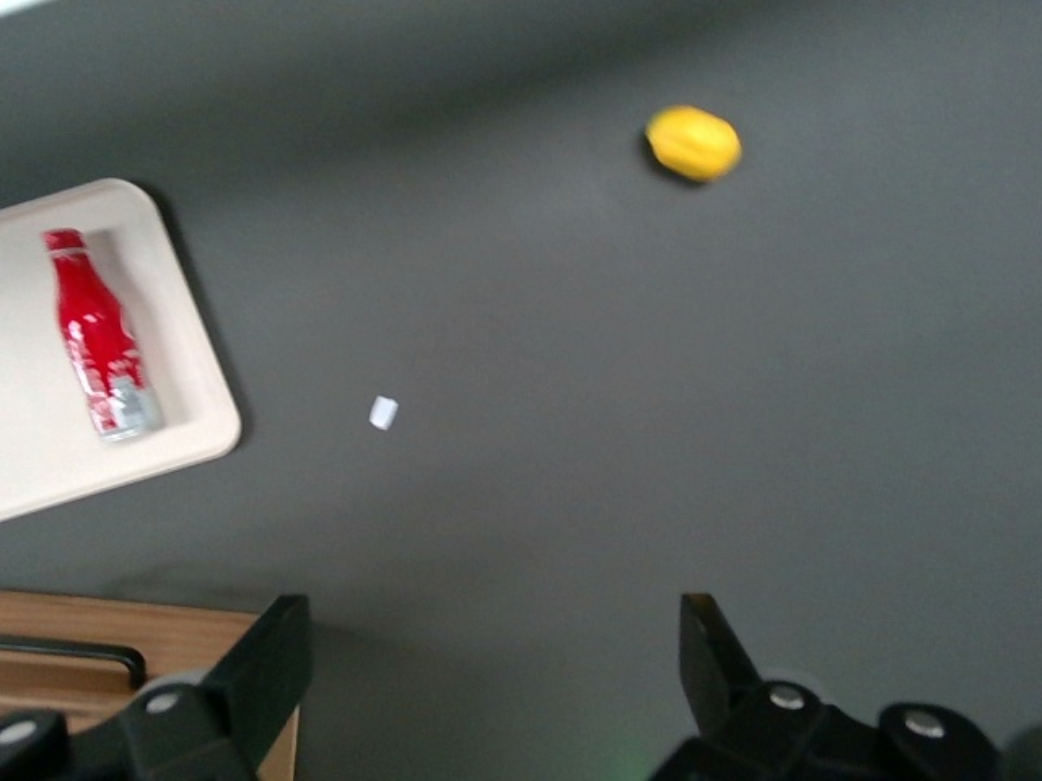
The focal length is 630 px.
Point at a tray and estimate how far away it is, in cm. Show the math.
Location: (56, 462)
Endpoints: (40, 198), (124, 484)
Size in the image = sqrt((124 - 40)**2 + (484 - 198)**2) = 298 px
Actual size ~ 26.8 cm
Depth = focal length * actual size / size in the image = 630 * 26.8 / 298 = 56.7 cm
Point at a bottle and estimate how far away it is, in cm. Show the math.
Location: (91, 318)
Endpoints: (59, 230), (132, 435)
Size in the image = sqrt((132 - 59)**2 + (435 - 230)**2) = 218 px
Actual size ~ 19.1 cm
Depth = focal length * actual size / size in the image = 630 * 19.1 / 218 = 55.2 cm
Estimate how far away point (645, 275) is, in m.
0.572
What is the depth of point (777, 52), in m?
0.555
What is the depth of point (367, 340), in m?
0.581
